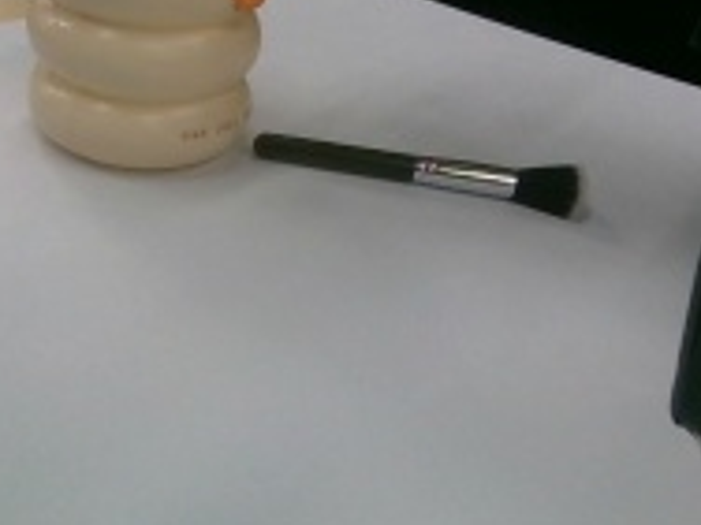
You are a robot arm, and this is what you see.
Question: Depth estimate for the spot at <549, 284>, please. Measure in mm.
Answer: 333 millimeters

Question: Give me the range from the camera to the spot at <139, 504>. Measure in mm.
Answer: 205 millimeters

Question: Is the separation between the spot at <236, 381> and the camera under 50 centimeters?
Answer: yes

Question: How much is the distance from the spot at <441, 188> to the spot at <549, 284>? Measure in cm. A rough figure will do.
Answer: 7 centimeters

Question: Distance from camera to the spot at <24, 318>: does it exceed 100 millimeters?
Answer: yes

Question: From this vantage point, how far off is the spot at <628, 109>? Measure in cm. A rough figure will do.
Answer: 51 centimeters

